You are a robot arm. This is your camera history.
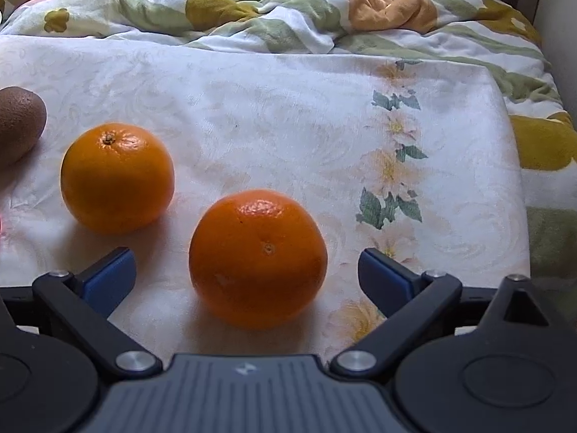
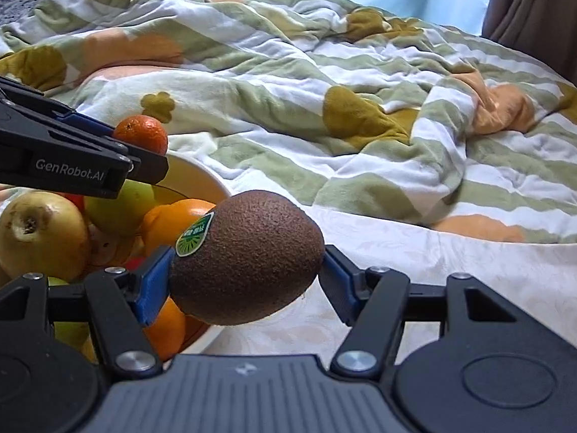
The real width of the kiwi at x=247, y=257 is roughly 0.054m.
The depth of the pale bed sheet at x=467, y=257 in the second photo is 0.258m.
